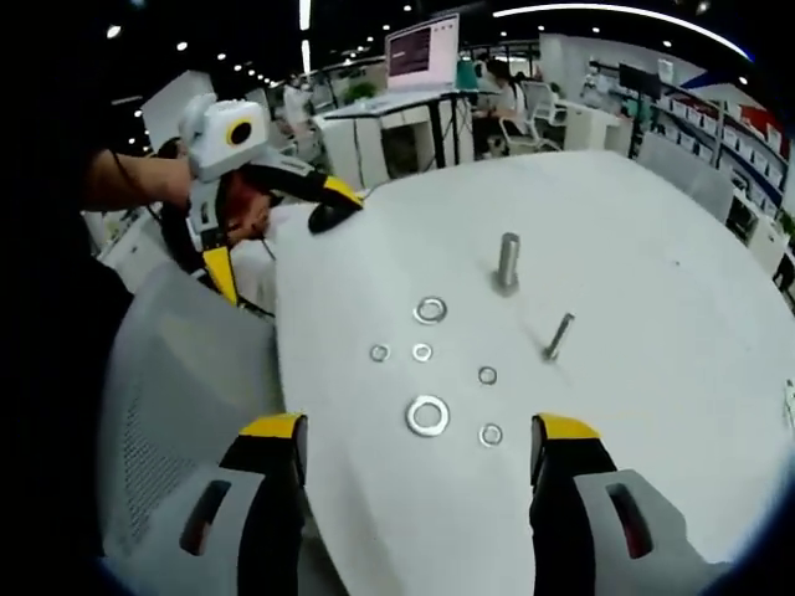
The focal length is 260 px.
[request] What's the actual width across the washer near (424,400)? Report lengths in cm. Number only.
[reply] 3.5
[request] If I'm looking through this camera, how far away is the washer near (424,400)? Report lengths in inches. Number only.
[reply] 8.4
